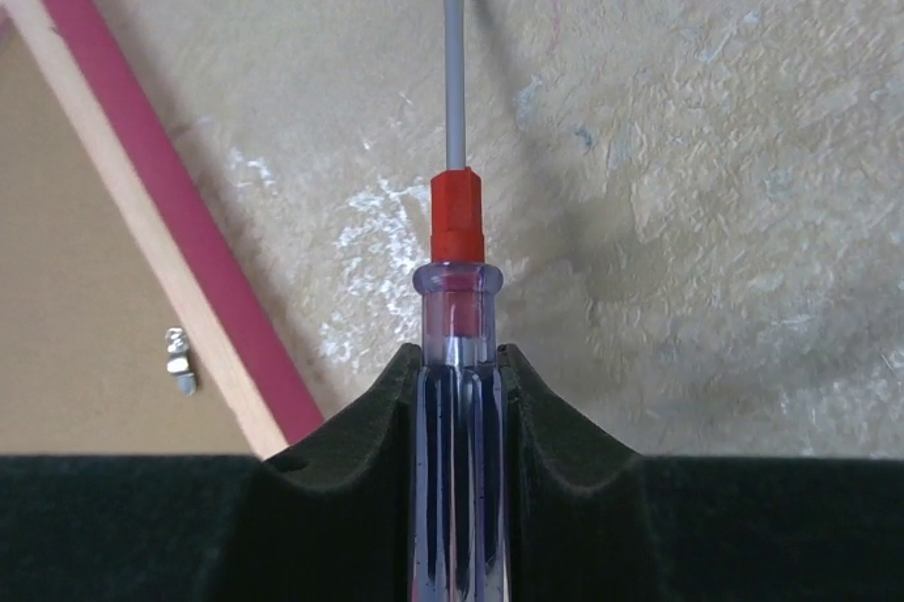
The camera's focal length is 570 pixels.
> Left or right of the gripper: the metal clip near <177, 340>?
left
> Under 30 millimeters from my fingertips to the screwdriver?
nope
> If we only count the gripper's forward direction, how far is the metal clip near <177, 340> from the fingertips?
roughly 30 millimeters
